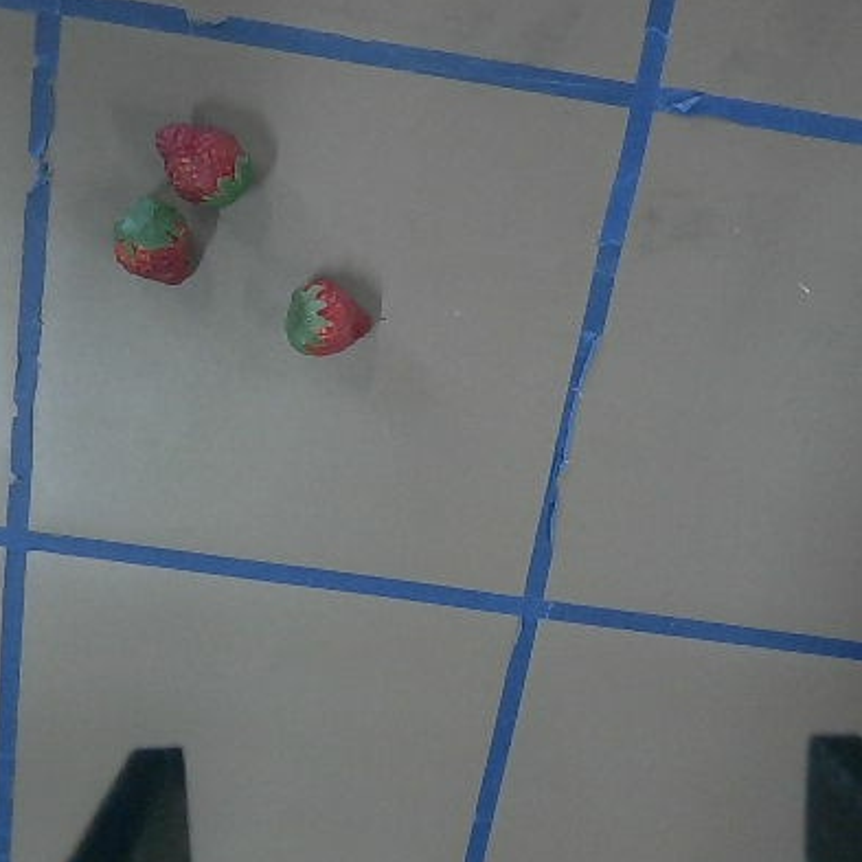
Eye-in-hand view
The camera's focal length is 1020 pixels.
Query: What is the fingertip distance to the strawberry located at (207, 163)?
Result: approx. 29.2 centimetres
